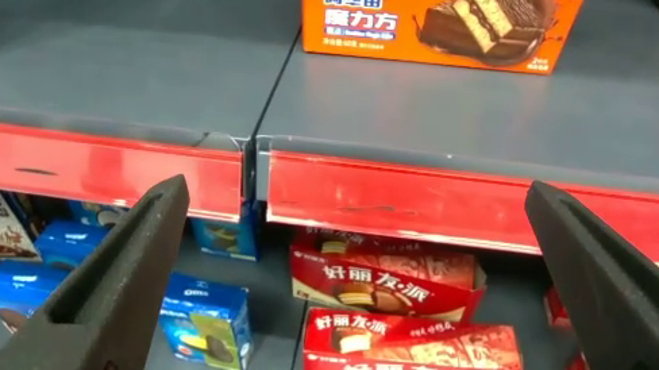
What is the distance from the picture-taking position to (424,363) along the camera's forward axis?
1.367ft

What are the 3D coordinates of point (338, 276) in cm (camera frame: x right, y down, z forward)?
(1.0, 11.0, 52.2)

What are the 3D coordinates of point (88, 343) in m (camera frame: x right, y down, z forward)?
(-0.039, 0.026, 0.069)

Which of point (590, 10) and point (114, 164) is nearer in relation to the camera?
point (114, 164)

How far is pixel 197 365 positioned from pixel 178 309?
11.0 centimetres

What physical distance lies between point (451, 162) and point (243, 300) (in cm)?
30.0

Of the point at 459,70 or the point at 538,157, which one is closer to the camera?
the point at 538,157

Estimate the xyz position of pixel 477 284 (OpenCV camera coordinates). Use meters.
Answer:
(0.164, 0.111, 0.482)

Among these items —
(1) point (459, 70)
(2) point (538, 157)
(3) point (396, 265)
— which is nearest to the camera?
(2) point (538, 157)

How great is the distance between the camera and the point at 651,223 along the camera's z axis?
0.667 feet

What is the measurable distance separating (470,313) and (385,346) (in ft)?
0.473

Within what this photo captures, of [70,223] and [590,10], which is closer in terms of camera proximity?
[590,10]

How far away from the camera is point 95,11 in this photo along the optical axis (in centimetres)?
33.0

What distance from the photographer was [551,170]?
20.6cm

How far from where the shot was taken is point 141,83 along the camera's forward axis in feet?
0.837

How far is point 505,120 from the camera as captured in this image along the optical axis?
0.233 meters

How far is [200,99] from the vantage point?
24.4cm

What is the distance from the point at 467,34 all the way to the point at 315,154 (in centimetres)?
12.4

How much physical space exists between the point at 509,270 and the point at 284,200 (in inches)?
19.00

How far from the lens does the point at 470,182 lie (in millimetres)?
206

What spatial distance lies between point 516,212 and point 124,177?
198mm

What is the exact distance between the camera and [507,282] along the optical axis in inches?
23.17

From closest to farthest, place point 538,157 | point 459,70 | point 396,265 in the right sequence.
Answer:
point 538,157
point 459,70
point 396,265
